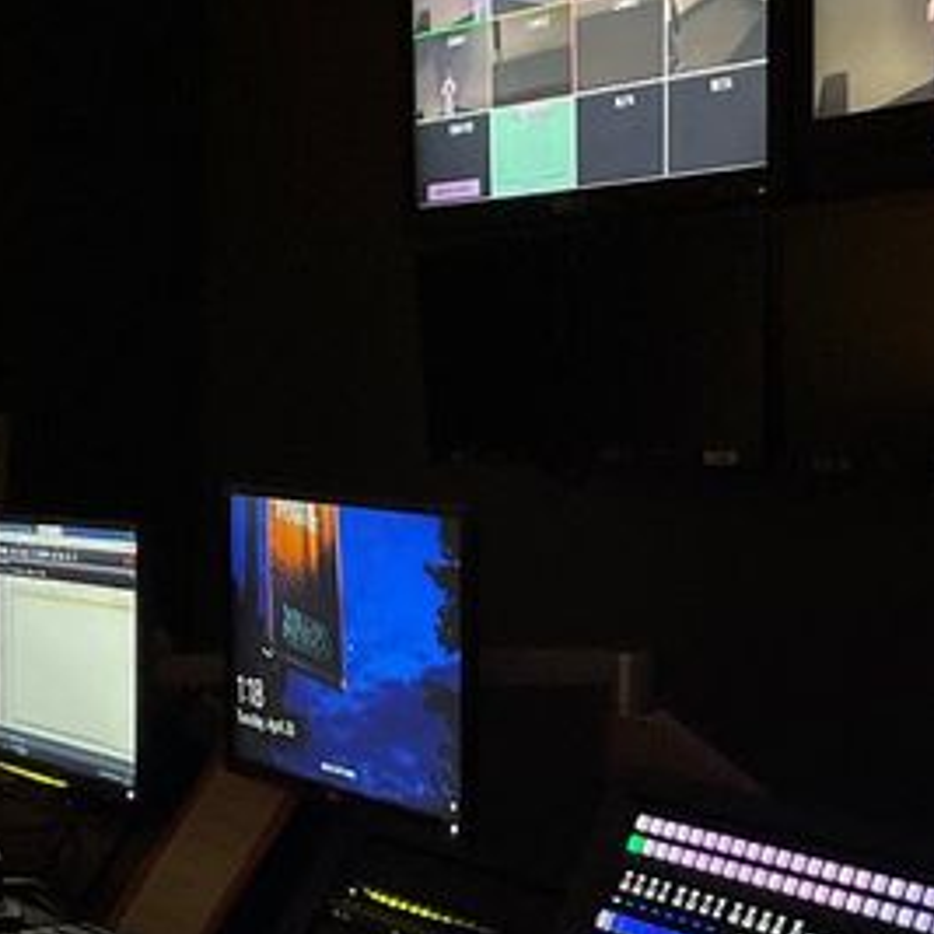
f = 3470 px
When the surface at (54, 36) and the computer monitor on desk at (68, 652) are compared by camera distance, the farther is the surface at (54, 36).
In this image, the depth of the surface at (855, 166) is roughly 3.59 m.
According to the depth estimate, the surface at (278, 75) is 5.19 m from the camera.
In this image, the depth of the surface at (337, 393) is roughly 5.07 m.
